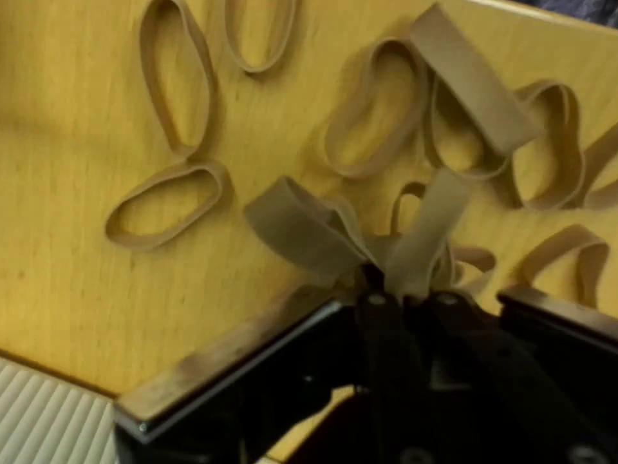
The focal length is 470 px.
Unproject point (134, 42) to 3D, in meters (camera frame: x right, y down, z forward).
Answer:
(-0.063, -0.068, 0.169)

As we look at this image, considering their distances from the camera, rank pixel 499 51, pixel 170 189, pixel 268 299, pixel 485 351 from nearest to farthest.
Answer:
1. pixel 485 351
2. pixel 499 51
3. pixel 170 189
4. pixel 268 299

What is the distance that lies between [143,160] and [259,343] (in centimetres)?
11.1

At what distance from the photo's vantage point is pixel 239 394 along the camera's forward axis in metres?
0.097

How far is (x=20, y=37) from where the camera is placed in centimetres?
16.8

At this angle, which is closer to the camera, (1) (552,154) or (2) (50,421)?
(1) (552,154)

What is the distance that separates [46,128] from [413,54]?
142 millimetres

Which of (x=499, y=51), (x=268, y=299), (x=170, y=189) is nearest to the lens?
(x=499, y=51)

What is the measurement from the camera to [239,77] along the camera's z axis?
17.5cm

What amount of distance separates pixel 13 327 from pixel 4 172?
0.259 ft

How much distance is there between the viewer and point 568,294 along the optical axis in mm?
219

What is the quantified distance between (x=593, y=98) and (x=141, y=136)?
17.5 cm

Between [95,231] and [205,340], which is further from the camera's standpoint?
[205,340]

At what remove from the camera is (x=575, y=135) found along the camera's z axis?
0.599ft

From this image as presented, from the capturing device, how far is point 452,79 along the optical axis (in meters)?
0.168

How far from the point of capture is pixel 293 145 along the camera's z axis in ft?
0.613

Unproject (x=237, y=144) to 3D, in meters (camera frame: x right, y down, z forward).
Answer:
(-0.028, -0.034, 0.186)

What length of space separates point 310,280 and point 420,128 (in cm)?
8.1

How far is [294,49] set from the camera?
17.1cm

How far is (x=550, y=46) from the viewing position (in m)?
0.172

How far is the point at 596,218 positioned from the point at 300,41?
145 mm

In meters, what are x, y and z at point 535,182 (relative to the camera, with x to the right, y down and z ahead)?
(0.093, -0.021, 0.195)

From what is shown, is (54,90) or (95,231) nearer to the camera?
(54,90)
